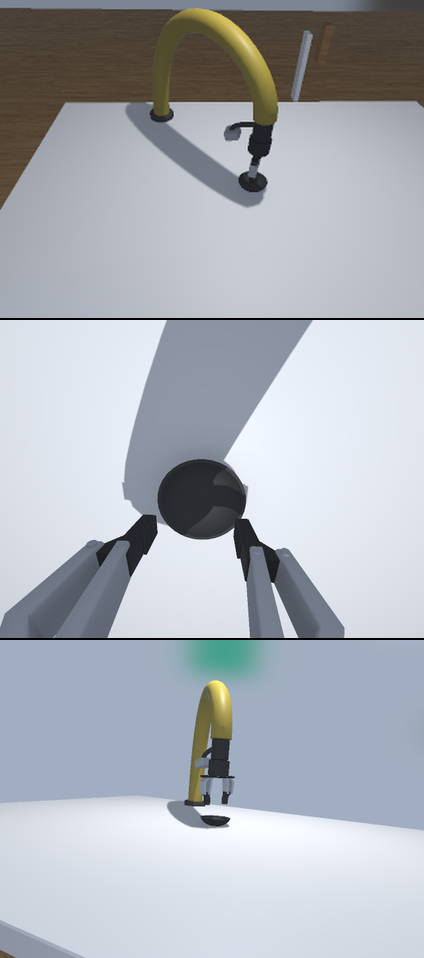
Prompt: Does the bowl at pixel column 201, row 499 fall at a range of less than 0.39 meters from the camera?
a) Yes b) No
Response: a)

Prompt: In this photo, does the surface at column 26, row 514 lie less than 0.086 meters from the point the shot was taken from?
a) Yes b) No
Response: b)

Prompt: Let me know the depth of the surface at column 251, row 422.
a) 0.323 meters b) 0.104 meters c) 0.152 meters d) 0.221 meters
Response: c)

